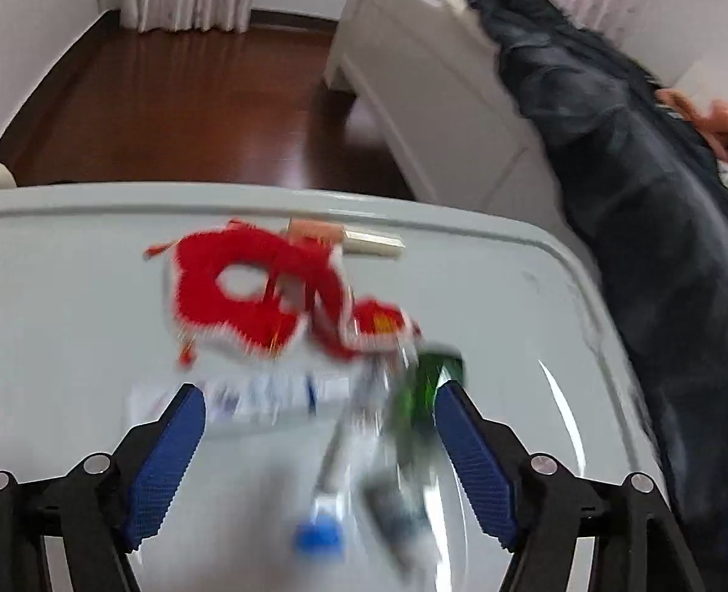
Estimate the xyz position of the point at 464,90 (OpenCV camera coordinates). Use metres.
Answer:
(0.184, -0.355, 0.580)

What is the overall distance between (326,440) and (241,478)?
0.163ft

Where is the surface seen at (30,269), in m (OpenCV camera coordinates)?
(-0.211, -0.017, 0.172)

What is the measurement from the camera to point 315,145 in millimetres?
982

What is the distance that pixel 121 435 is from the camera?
0.152 metres

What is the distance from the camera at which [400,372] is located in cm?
21.7

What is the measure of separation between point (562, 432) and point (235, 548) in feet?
0.766

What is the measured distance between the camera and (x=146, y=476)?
2.61 inches

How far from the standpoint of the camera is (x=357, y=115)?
114.2 cm

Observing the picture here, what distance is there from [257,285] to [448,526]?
18.3 cm

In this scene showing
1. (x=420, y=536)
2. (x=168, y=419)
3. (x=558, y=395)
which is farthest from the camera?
(x=558, y=395)

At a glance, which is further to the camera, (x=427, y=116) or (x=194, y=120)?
(x=194, y=120)

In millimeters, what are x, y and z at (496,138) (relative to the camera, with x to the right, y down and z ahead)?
(212, -245, 536)

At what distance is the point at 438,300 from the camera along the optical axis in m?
0.271

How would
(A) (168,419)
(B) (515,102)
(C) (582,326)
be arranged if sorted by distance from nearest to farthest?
(A) (168,419) < (C) (582,326) < (B) (515,102)

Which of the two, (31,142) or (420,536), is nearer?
(420,536)

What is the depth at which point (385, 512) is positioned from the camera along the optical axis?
17.0cm

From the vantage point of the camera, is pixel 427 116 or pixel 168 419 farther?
pixel 427 116

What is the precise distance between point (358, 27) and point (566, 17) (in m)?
0.653

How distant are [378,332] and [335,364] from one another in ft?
0.101

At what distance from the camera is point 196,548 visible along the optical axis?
5.39 inches

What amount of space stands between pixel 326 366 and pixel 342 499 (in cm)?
7.6

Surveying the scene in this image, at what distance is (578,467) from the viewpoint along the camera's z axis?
23.3cm
